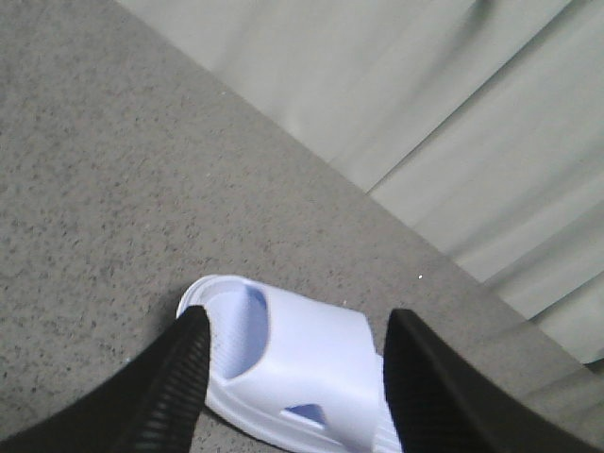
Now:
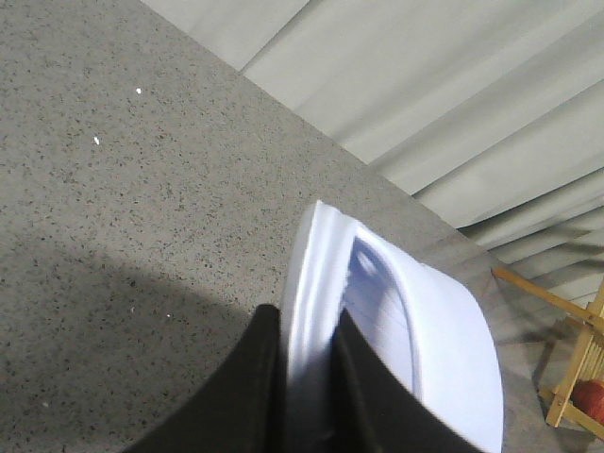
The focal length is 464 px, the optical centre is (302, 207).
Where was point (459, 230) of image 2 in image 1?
[584, 365]
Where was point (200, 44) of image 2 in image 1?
[339, 170]
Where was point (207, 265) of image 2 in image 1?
hidden
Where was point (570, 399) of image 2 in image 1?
out of view
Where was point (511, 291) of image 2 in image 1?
out of view
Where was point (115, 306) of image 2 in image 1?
hidden
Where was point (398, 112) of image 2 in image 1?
[511, 230]
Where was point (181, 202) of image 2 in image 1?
[339, 282]
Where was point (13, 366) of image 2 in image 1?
hidden
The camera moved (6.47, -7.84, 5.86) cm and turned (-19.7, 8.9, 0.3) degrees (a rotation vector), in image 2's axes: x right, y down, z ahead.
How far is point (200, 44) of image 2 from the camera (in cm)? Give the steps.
In image 1: (339, 170)
Lens distortion: small
With the camera's turn undone = (339, 170) rotated by (19.7, -8.9, -0.3) degrees = (265, -2)
Shift in x = 265 - 200 = 65 px
Pixels from centre = 265 - 302 = -37 px
Depth = (focal length * move right - pixels from centre * move ahead) / shift = (464 * 6.47 - (-37) * 5.86) / 65 = (3002.08 - (-216.82)) / 65 = 3218.9 / 65 = 49.5 cm
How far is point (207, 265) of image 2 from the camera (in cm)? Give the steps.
In image 1: hidden, so can't triangulate
Estimated depth ≈ 37.2 cm
